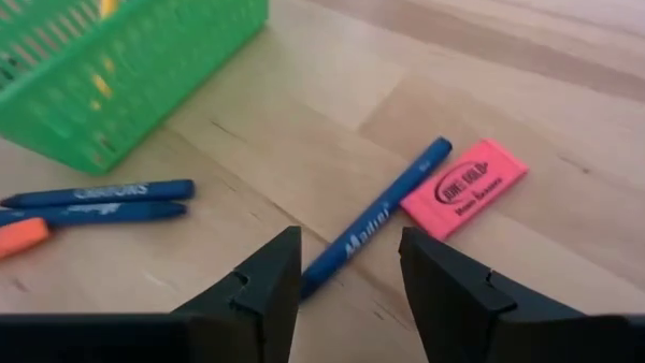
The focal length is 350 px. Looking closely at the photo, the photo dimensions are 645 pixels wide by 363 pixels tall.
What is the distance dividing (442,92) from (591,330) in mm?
137

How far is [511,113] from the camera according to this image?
0.152 meters

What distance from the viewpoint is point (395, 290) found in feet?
0.392

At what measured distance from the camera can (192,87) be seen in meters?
0.174

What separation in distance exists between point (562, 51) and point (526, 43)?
17mm

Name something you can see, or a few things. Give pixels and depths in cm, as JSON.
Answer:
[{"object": "blue pen", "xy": [373, 218], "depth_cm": 12.7}, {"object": "green bin", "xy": [122, 59], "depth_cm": 13.4}, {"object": "pink eraser", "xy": [466, 186], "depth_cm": 12.7}]

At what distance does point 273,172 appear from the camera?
0.491 ft

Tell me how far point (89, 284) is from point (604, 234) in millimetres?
190

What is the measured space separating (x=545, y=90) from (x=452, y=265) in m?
0.122

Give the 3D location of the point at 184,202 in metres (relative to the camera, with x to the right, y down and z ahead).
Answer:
(-0.058, 0.009, 0.146)

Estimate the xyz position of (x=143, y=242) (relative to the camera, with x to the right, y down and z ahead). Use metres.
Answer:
(-0.072, 0.024, 0.140)

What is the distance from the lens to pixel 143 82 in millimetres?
148

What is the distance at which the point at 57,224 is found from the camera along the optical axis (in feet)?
0.468

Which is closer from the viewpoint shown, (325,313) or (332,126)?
(325,313)

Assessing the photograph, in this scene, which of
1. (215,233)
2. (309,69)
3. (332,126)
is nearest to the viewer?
(215,233)

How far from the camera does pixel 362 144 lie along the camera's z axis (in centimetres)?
15.2

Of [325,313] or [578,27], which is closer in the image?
[325,313]

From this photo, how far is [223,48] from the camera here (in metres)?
0.178
